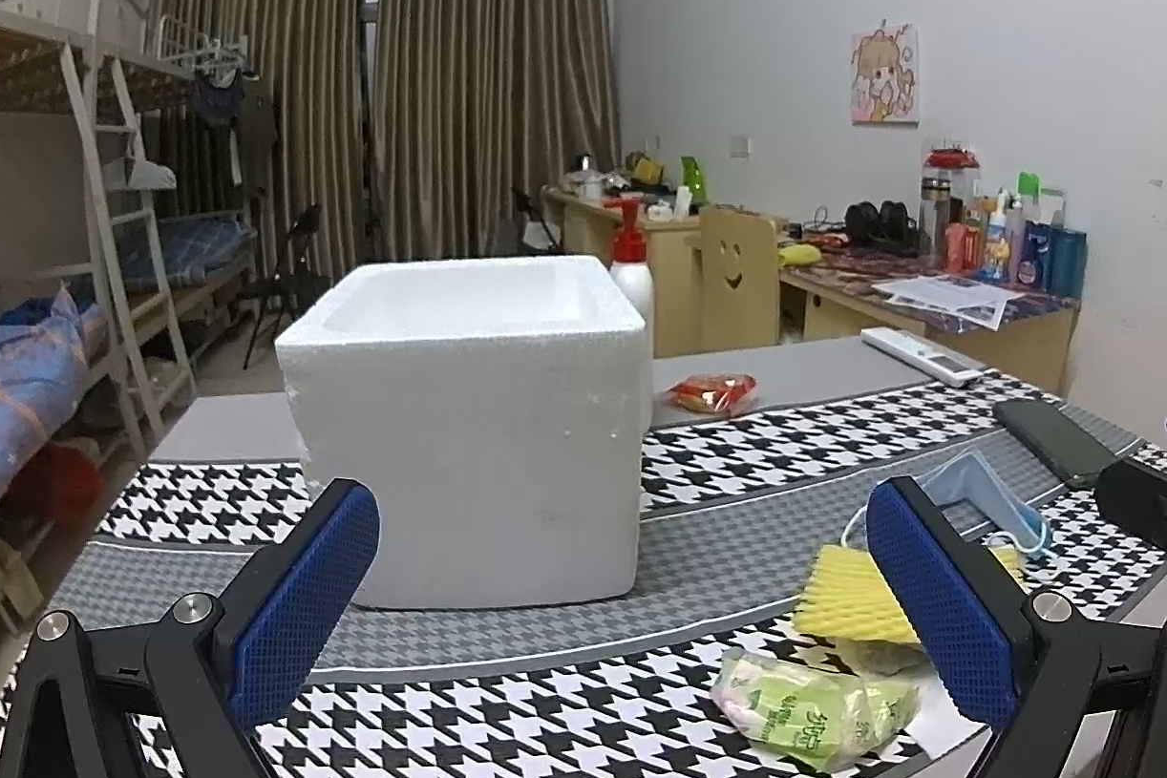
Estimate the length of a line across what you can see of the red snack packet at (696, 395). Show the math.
Real span ≈ 7.9 cm
Endpoints: (667, 395), (750, 395)
Span in pixels = 750 - 667 = 83 px
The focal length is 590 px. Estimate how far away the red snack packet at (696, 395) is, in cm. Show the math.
Distance = focal length · real span / span in pixels = 590 · 7.9 / 83 = 56.2 cm
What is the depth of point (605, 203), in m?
2.666
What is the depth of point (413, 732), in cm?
20.3
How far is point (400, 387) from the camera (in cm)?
24.8
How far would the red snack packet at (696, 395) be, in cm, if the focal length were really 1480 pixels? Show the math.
Distance = focal length · real span / span in pixels = 1480 · 7.9 / 83 = 140.9 cm
